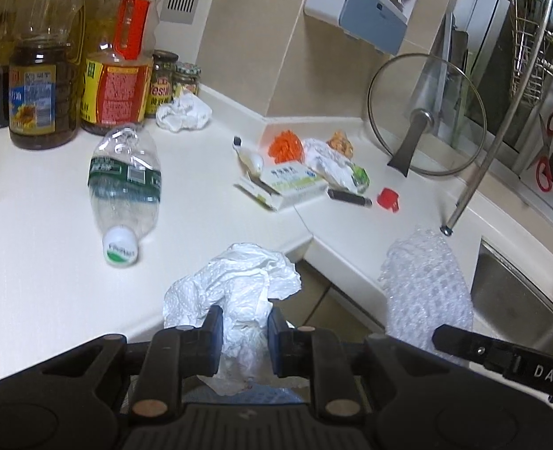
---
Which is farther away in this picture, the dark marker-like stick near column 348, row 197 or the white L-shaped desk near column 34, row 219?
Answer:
the dark marker-like stick
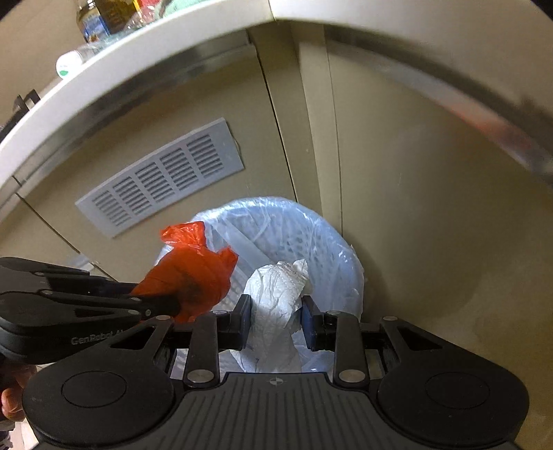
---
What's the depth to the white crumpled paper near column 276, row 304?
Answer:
0.131 metres
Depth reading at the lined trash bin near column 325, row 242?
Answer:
0.284 metres
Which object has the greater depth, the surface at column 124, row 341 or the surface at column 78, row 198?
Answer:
the surface at column 78, row 198
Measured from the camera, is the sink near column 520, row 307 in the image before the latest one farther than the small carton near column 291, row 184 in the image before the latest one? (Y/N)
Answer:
Y
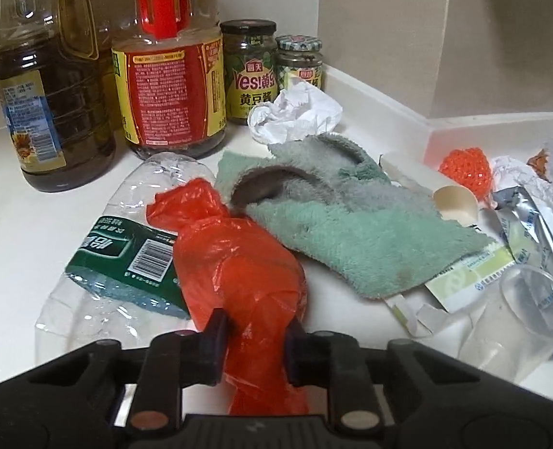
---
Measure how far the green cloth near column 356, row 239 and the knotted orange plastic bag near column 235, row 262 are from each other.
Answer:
0.077 metres
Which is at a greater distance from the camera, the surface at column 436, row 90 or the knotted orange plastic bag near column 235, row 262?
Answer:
the surface at column 436, row 90
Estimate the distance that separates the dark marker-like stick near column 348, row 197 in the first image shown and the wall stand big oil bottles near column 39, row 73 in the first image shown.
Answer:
0.508 metres
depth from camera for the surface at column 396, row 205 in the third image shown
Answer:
0.211 metres
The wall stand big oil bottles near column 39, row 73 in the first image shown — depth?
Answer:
0.310 metres
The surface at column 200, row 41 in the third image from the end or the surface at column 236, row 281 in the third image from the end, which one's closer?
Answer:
the surface at column 236, row 281 in the third image from the end
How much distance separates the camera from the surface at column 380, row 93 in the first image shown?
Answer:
0.873 metres
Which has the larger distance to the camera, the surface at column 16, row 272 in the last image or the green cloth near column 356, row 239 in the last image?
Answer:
the surface at column 16, row 272 in the last image
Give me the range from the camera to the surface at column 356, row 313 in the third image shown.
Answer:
0.222 metres
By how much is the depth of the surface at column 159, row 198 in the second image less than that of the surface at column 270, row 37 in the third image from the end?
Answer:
0.191 metres
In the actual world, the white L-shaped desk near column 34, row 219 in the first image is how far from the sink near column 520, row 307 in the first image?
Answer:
0.982 metres
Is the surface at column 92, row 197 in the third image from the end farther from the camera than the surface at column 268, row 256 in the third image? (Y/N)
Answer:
Y
